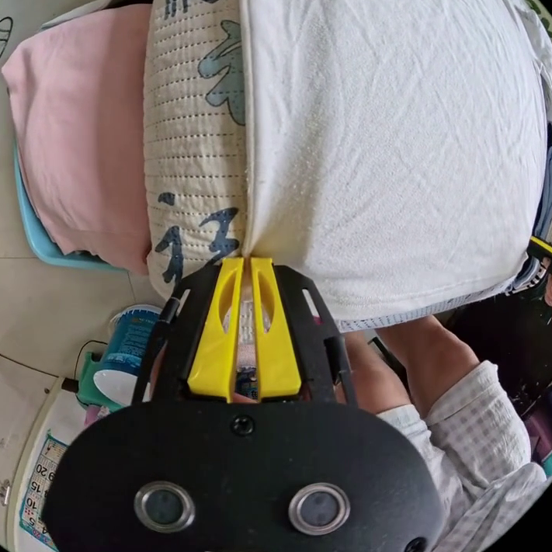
What depth would a depth sensor at the camera report for pixel x=119, y=166? Tell me briefly. Answer: About 0.178 meters.
Is pixel x=54, y=269 further back in the scene than pixel x=425, y=142? Answer: Yes.
need distance pixel x=147, y=330 to pixel x=119, y=166
Tell me briefly. Answer: Estimated: 0.551 meters.
Let me know the depth of pixel x=265, y=267. Tell me briefly. Answer: It's 0.116 meters away.
depth from camera for pixel x=147, y=330
Tell me briefly. Answer: Estimated at 0.589 meters.
Distance of pixel x=258, y=118 from the lens? Tell me briefly. Answer: Maybe 0.096 meters.
how far away is pixel x=367, y=309 from the camera in this shot
Tell me briefly. Answer: Maybe 0.165 meters.
Give the 3D distance separating pixel x=425, y=142 and pixel x=258, y=118. Tell me briefly. Answer: I get 0.119 meters.
